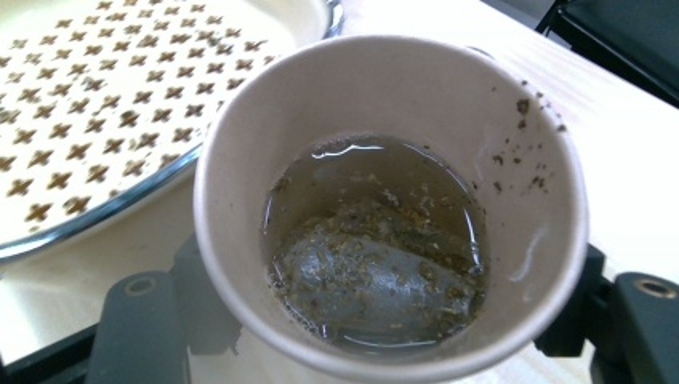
Question: What distance is there between the spot at [662, 143] and the spot at [591, 141], in centimeters?
Answer: As the crow flies, the spot at [662, 143] to the spot at [591, 141] is 5.2 centimetres.

Question: What is the distance between the camera and the spot at [591, 141], in centimeters?
Answer: From the lens, the spot at [591, 141] is about 25.3 centimetres away.

Question: Relative to the spot at [148, 120], how far back does the spot at [649, 212] sit, in centimeters?
Answer: Behind the spot at [148, 120], at a greater camera distance, sits the spot at [649, 212], by 10.4 centimetres.

